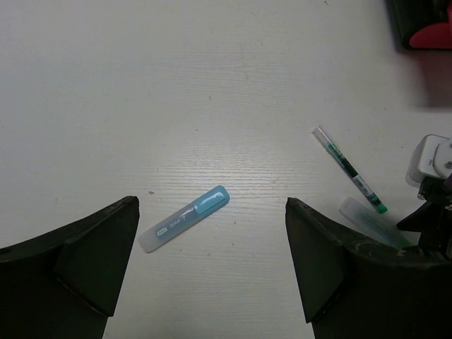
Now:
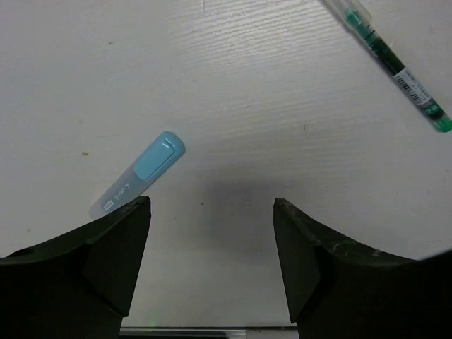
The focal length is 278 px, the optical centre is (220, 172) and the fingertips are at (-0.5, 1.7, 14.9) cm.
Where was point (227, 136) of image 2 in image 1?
[259, 196]
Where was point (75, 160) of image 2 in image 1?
[142, 196]
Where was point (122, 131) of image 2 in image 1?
[187, 181]
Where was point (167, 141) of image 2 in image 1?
[222, 190]
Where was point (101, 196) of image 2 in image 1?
[156, 224]
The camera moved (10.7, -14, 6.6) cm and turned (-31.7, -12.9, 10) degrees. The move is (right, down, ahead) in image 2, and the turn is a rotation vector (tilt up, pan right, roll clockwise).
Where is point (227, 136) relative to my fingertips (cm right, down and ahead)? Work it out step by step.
Match in image 1: (259, 196)
Lens distortion: small
Corrected for the turn = (259, 196) rotated by (31.7, 12.9, -10) degrees = (326, 12)
Shift in y = 12 - 136 = -124 px
Pixels from centre = 12 - 172 = -160 px
Depth = (focal length × move down - pixels from centre × move ahead) / shift = (278 × (-14) - (-160) × 6.6) / (-124) = (-3892 - (-1056)) / (-124) = -2836 / (-124) = 22.9 cm
Right of the camera = (x - centre x) × depth / focal length = (227 - 220) × 22.9 / 278 = 0.6 cm
Down from the camera = (y - centre y) × depth / focal length = (136 - 172) × 22.9 / 278 = -3.0 cm
Offset = (right, down, depth) - fingertips = (0.6, -3.0, 22.9) - (-0.5, 1.7, 14.9) = (1.1, -4.7, 8.0) cm
Between the fingers? no
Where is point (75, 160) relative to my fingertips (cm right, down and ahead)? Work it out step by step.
Match in image 1: (142, 196)
Lens distortion: small
Corrected for the turn = (142, 196) rotated by (31.7, 12.9, -10) degrees = (195, 43)
Shift in x = 195 - 75 = 120 px
Pixels from centre = 195 - 220 = -25 px
Depth = (focal length × move right - pixels from centre × move ahead) / shift = (278 × 10.7 - (-25) × 6.6) / 120 = (2974.6 - (-165)) / 120 = 3139.6 / 120 = 26.2 cm
Right of the camera = (x - centre x) × depth / focal length = (75 - 220) × 26.2 / 278 = -13.7 cm
Down from the camera = (y - centre y) × depth / focal length = (160 - 172) × 26.2 / 278 = -1.1 cm
Offset = (right, down, depth) - fingertips = (-13.7, -1.1, 26.2) - (-0.5, 1.7, 14.9) = (-13.2, -2.8, 11.3) cm
Between the fingers? no
